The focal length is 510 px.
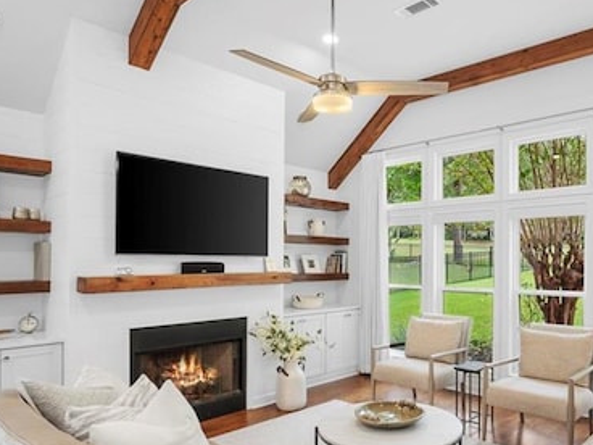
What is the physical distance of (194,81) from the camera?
4.67 meters

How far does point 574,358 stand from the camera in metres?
3.61

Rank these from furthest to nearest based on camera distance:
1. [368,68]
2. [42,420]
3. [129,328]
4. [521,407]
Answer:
[368,68], [129,328], [521,407], [42,420]

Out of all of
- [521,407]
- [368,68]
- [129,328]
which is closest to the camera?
[521,407]

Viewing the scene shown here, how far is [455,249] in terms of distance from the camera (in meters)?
5.55

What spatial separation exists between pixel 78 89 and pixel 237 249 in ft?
5.89

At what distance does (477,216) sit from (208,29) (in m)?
3.17

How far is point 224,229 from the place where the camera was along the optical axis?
15.6 ft

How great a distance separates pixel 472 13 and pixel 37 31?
3.28 metres

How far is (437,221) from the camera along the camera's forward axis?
563cm

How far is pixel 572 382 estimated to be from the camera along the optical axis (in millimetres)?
3176

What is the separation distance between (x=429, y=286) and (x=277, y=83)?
2769mm

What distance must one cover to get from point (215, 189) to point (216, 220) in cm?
27

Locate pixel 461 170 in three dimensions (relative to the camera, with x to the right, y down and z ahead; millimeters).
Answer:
(1874, -591, 5499)

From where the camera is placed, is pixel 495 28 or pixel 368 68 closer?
pixel 495 28

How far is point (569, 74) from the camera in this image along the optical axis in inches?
177

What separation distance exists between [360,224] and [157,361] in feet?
9.54

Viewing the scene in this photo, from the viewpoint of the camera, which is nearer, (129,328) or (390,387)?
(129,328)

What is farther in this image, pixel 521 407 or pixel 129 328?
pixel 129 328

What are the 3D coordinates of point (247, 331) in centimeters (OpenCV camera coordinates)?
(-43, 103, 487)

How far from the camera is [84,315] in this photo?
13.1 ft

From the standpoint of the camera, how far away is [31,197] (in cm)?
441

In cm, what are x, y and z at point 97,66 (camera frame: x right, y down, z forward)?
(-146, -117, 414)
